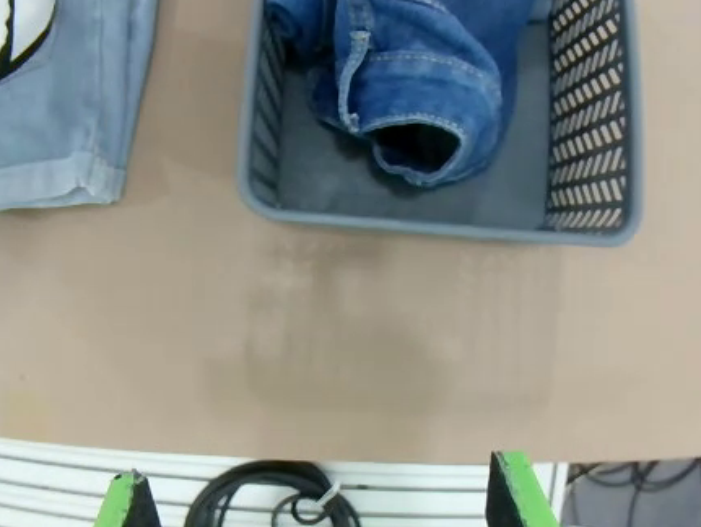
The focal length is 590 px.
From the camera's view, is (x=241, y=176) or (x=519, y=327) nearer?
(x=241, y=176)

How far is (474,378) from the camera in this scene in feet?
1.41

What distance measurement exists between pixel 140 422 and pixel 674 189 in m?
0.46

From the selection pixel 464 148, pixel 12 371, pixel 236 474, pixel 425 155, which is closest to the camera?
pixel 464 148

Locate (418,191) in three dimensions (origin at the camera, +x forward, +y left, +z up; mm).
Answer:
(426, -49, 53)

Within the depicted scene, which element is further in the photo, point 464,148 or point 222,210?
point 222,210

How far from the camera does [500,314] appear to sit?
43.2cm

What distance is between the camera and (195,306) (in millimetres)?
420

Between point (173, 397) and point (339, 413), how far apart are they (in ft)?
0.41

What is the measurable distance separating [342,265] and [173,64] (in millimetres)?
200

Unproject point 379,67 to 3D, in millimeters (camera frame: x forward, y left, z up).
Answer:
(301, -15, 103)

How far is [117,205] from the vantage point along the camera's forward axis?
41.8cm

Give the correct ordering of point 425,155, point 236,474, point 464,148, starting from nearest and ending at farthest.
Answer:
1. point 464,148
2. point 425,155
3. point 236,474

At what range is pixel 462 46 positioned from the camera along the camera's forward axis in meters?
0.29

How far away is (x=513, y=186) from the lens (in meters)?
0.43

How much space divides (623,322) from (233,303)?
303mm

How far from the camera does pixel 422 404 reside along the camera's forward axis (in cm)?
42.8

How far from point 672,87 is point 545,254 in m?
0.19

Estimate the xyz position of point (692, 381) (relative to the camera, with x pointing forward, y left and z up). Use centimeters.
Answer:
(44.1, -29.2, -9.4)

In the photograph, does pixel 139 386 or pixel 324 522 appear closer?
pixel 139 386

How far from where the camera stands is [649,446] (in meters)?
0.44

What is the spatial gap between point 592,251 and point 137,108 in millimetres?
362

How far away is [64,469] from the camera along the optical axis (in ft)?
1.80
